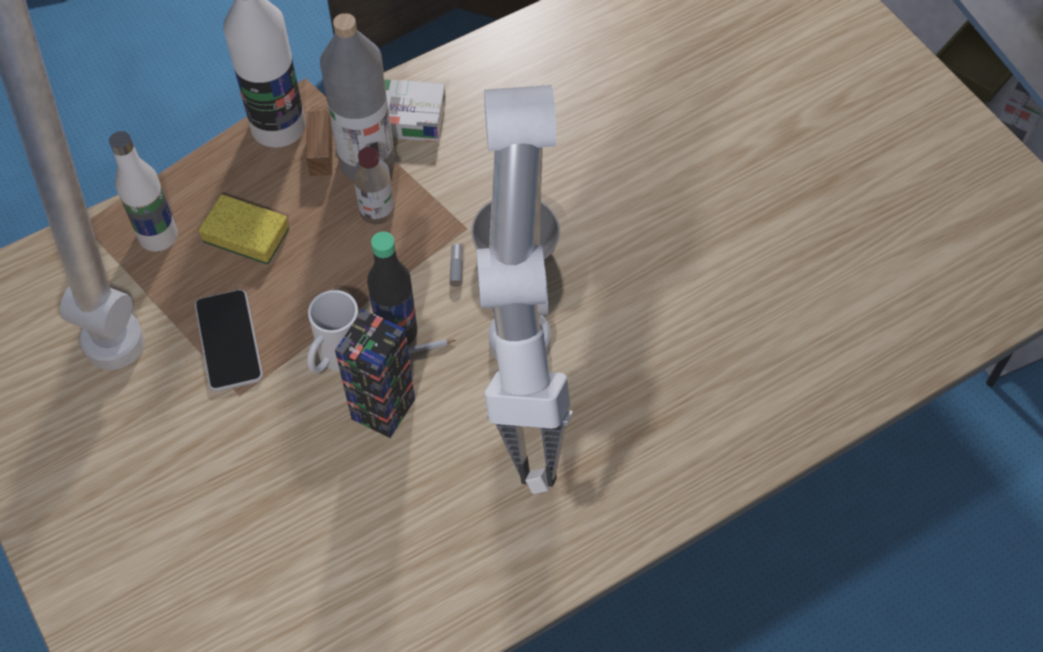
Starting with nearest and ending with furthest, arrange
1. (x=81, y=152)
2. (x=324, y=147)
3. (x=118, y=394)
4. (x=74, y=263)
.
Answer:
(x=74, y=263)
(x=118, y=394)
(x=324, y=147)
(x=81, y=152)

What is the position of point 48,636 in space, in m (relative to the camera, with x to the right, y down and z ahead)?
(-0.610, 0.400, 1.816)

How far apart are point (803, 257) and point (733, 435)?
322 mm

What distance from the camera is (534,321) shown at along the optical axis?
160.2 cm

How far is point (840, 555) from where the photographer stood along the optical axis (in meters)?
2.675

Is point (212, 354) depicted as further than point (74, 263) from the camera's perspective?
Yes

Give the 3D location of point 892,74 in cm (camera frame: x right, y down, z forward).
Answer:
(60.3, -40.8, 228.8)

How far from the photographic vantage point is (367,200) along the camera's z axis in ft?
6.859

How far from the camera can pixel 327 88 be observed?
2017 millimetres

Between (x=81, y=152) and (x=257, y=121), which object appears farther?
(x=81, y=152)

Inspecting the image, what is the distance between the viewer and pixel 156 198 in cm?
202.7

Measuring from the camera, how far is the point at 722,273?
6.870 ft

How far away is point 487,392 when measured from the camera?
1.654m

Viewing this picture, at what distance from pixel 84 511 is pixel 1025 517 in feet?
5.783

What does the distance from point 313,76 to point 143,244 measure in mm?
1268

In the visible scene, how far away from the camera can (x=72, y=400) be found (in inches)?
78.38

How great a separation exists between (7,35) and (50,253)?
642 millimetres
